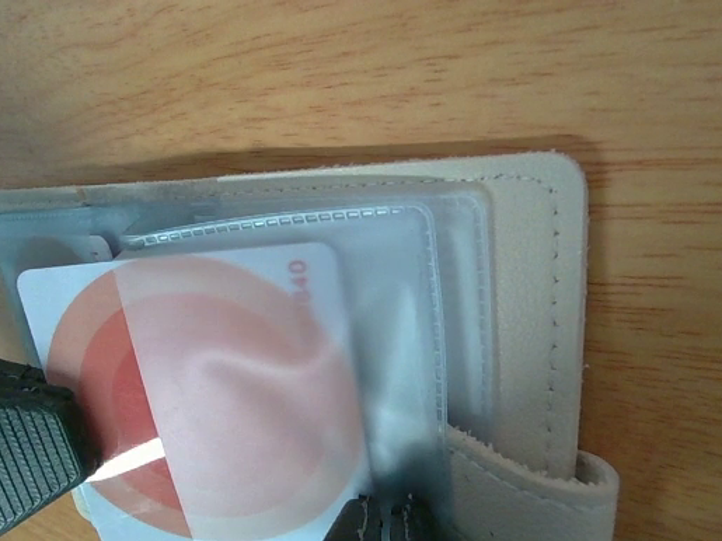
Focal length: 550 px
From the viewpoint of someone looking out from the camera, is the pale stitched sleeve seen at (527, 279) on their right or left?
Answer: right
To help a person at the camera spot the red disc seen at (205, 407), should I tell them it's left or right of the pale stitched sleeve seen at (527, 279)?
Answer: left
